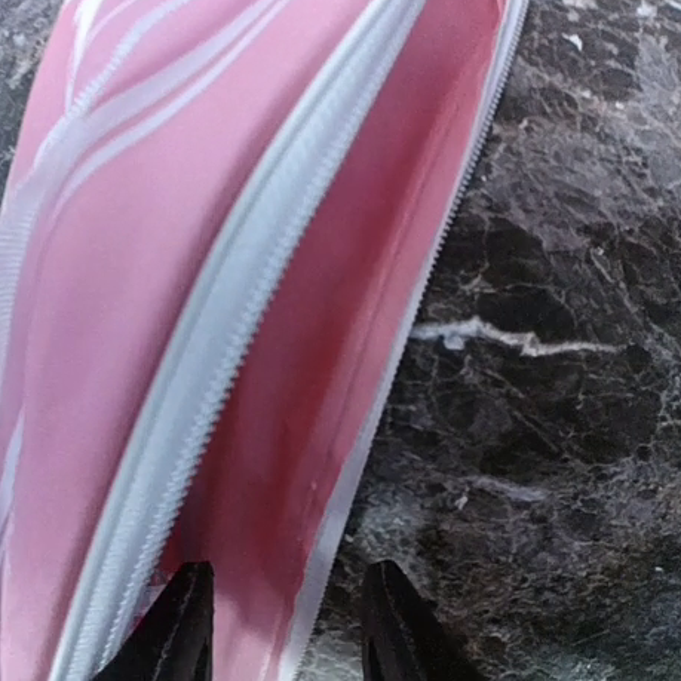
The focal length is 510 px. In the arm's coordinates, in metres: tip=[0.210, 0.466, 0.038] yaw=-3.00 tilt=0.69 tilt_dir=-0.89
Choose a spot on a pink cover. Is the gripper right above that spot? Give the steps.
Pink cover: pixel (175, 68)
Going straight down, the gripper lands at: (324, 553)
Gap right in the image ≈ -0.045 m
Gap up in the image ≈ 0.139 m
Image right, in the arm's axes = (cos(yaw), sin(yaw)) = (cos(-3.00), sin(-3.00)) = (-0.990, -0.141)
Image up, in the arm's axes = (-sin(yaw), cos(yaw)) = (0.141, -0.990)
Move = gap right * image right + gap up * image up = -0.045 * (-0.990, -0.141) + 0.139 * (0.141, -0.990) = (0.064, -0.131) m
Goal = tip + move = (0.210, 0.466) + (0.064, -0.131) = (0.274, 0.335) m
Distance to move = sqrt(0.064^2 + (-0.131)^2) = 0.146 m
Lined up (within 0.02 m)? 0.146 >= 0.02, so no
